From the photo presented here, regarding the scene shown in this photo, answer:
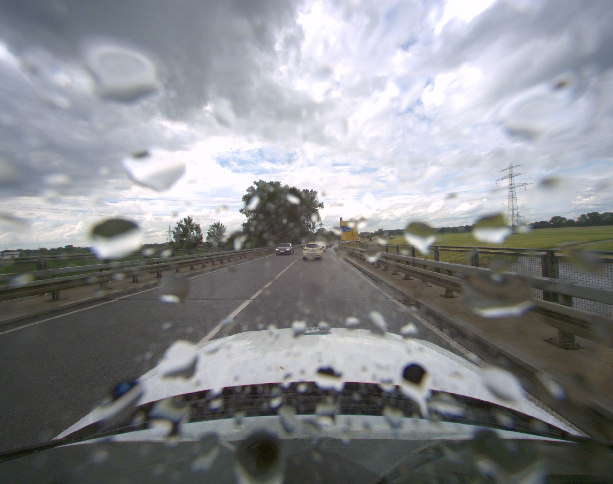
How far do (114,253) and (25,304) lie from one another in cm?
340

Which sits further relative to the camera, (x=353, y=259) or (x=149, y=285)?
(x=353, y=259)

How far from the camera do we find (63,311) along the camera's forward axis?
5.55m

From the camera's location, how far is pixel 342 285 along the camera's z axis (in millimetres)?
8174

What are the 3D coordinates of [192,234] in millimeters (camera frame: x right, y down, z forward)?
(-24183, -1622, 50531)

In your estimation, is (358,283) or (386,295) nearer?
(386,295)

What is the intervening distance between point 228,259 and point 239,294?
577 inches

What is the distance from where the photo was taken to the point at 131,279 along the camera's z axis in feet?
32.3

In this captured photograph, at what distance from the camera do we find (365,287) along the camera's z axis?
772 centimetres

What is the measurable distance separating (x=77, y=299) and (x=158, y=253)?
18.7ft

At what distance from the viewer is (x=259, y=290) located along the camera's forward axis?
24.6 ft

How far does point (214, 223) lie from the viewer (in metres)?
61.9

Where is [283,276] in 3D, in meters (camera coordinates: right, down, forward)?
(-1.01, 1.54, 10.74)

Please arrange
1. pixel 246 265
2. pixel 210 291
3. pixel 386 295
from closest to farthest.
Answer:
pixel 386 295 → pixel 210 291 → pixel 246 265

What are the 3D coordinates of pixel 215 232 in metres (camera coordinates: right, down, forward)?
(-22.69, -2.45, 59.32)

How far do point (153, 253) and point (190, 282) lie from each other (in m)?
3.77

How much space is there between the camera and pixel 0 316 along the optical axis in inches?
197

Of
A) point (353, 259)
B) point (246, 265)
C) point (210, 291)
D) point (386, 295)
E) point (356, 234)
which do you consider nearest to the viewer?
point (386, 295)

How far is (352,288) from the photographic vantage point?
25.4 feet

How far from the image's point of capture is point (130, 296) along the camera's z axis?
22.9ft

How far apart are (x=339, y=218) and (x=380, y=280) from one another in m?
46.0

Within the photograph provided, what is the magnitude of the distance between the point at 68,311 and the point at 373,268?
11.1 metres
